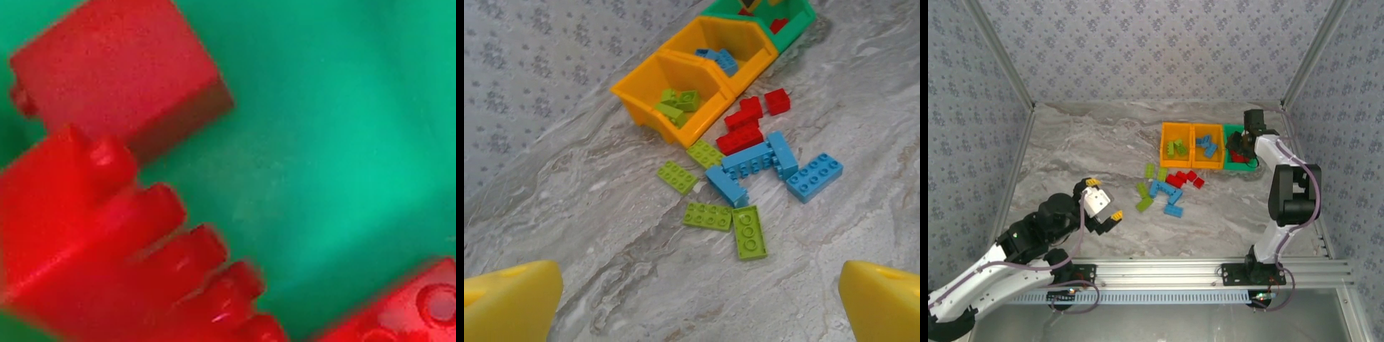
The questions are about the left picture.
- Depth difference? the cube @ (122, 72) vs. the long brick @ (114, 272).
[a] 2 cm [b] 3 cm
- [b] 3 cm
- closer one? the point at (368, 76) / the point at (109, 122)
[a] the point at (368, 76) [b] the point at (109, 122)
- [b] the point at (109, 122)
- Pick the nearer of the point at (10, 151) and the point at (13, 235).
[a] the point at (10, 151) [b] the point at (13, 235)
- [b] the point at (13, 235)
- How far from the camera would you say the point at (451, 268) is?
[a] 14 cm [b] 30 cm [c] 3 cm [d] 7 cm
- [a] 14 cm
